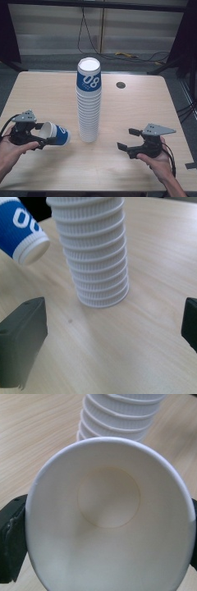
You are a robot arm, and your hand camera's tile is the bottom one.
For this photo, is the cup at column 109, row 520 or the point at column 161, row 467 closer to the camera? Pretty sure it's the point at column 161, row 467.
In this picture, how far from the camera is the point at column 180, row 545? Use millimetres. The depth is 76 mm.
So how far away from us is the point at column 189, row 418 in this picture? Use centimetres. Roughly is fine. Looks like 43 cm.
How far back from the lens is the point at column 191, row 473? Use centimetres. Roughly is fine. 31 cm or so.
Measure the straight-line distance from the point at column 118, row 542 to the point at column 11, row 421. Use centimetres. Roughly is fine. Estimated: 28 cm.
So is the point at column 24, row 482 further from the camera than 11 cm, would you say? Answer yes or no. Yes.
